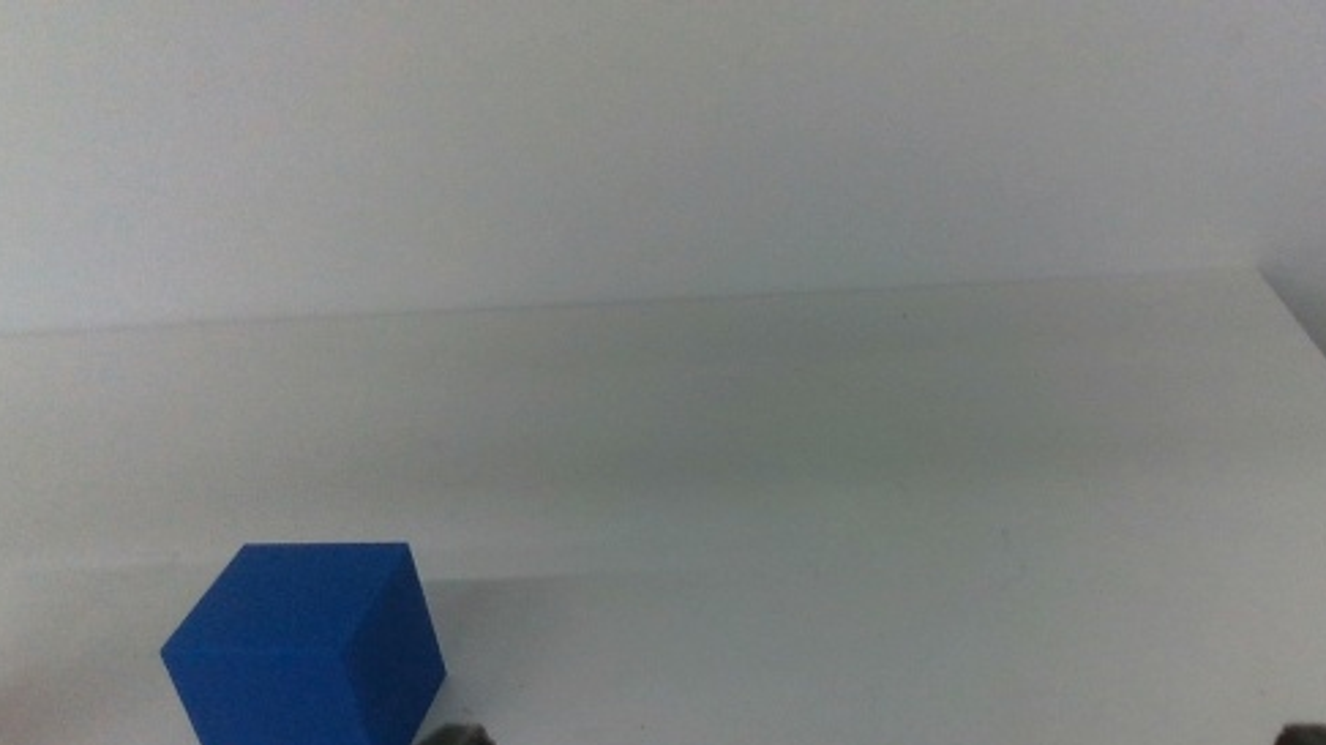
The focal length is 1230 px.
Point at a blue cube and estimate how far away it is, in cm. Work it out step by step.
Position in the image: (304, 650)
Endpoints: (167, 665), (443, 665)
Size in pixels = 443 − 167 = 276 px
True size ≈ 7.6 cm
Depth = focal length × true size / size in pixels = 1230 × 7.6 / 276 = 33.9 cm
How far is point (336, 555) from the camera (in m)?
0.35
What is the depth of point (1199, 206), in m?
0.61
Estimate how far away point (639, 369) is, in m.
0.57
